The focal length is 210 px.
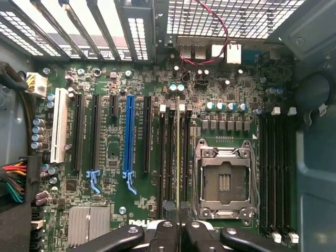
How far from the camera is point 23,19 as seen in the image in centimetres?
17.1

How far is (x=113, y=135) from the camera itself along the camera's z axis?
251 mm

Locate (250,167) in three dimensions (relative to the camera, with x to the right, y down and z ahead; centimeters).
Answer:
(10.2, 4.8, 25.3)

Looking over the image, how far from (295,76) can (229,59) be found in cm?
10.1

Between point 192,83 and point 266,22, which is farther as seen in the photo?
point 192,83

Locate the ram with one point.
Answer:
(178, 157)

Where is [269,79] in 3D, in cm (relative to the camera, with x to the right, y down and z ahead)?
(13.2, -6.3, 26.6)

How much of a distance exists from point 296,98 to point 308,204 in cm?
12.9

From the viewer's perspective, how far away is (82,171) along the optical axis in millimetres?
246

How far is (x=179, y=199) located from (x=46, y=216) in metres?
0.16

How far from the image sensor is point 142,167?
247mm

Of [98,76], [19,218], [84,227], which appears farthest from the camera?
[98,76]

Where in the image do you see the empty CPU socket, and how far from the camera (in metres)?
(224, 180), 0.250 metres

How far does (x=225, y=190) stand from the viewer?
0.25 metres

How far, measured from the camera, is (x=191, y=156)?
252 mm

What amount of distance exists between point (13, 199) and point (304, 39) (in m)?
0.33

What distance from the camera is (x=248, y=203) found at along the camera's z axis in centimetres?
24.6

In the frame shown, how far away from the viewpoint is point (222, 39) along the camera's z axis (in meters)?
0.23

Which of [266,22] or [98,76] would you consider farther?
[98,76]
